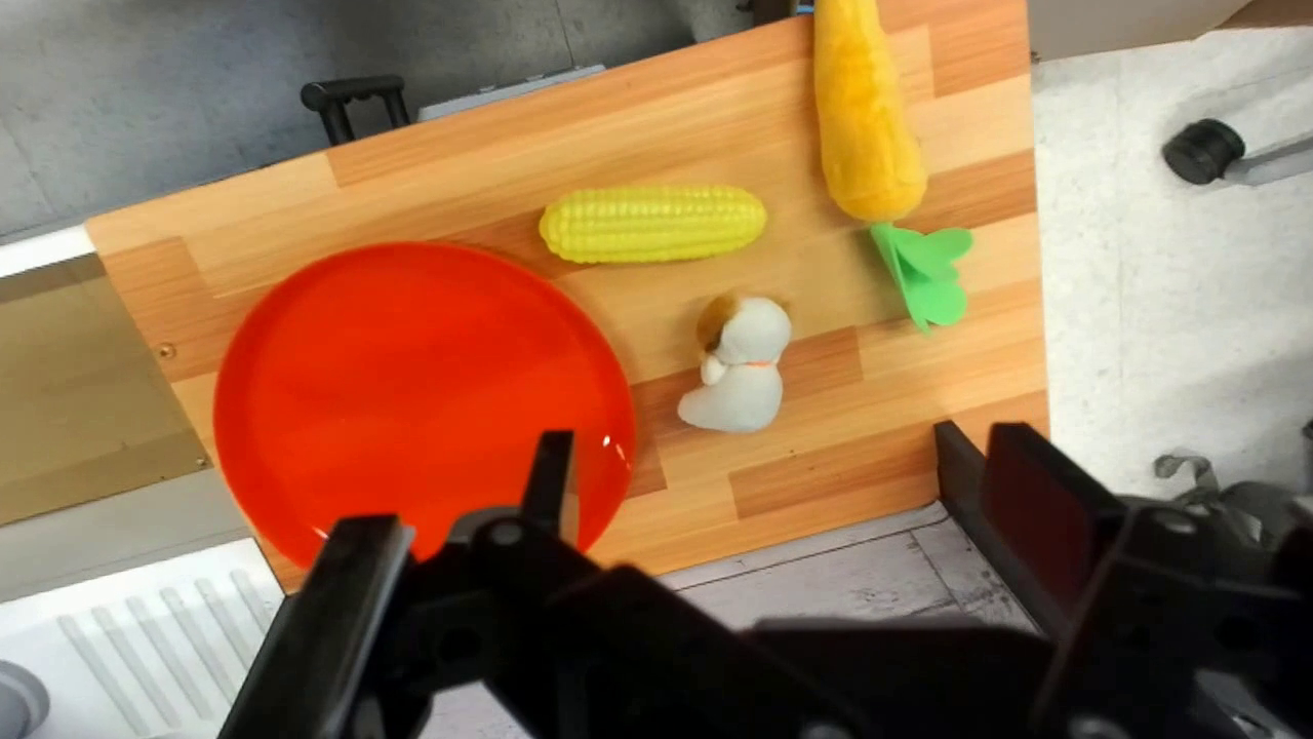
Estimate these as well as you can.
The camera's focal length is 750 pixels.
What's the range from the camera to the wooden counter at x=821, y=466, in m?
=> 0.379 m.
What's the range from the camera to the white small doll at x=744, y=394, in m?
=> 0.328 m.
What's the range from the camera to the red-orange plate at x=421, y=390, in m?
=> 0.349 m.
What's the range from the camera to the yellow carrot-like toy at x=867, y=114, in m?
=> 0.281 m.
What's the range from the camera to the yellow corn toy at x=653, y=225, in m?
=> 0.301 m.
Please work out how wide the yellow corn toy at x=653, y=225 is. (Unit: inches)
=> 1.2 in.
